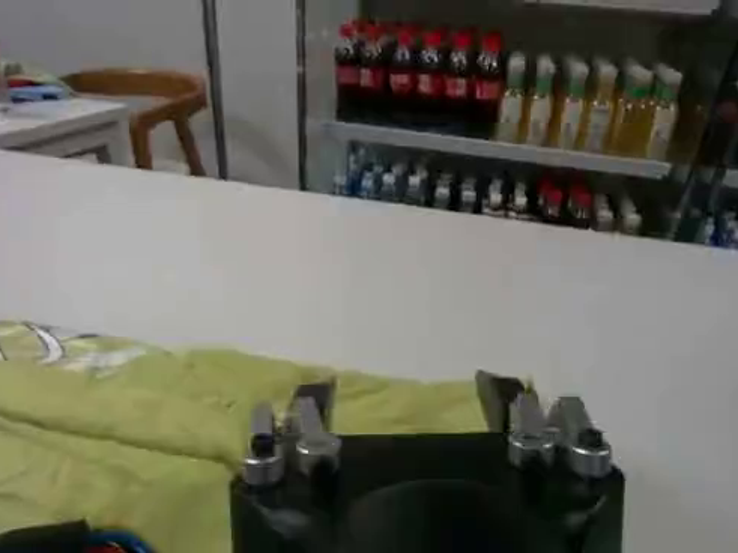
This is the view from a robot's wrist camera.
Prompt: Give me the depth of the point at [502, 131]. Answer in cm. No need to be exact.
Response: 125 centimetres

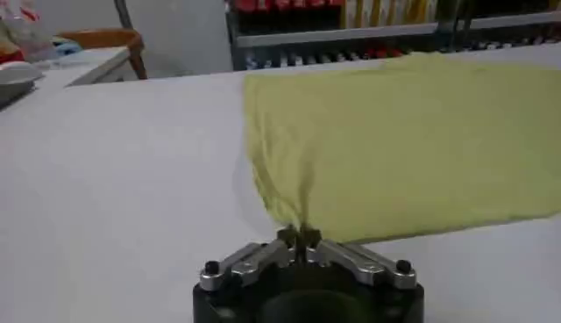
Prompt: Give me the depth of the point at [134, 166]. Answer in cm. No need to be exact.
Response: 33 centimetres

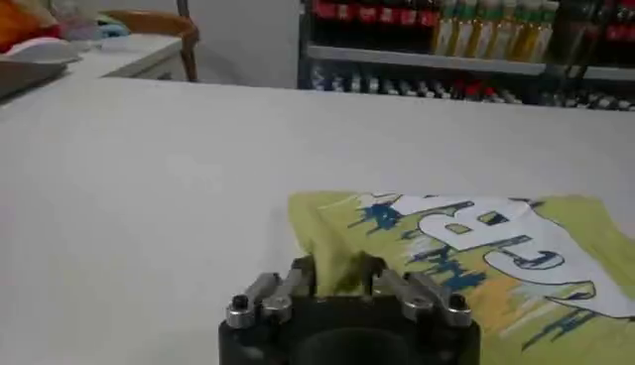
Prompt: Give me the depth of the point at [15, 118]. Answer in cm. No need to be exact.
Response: 40 centimetres

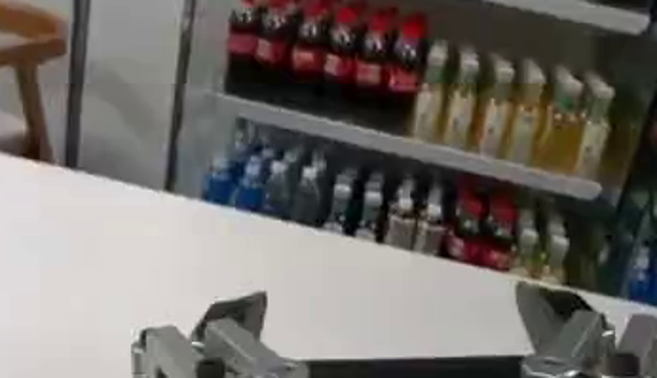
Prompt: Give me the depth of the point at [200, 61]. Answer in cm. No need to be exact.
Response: 139 centimetres

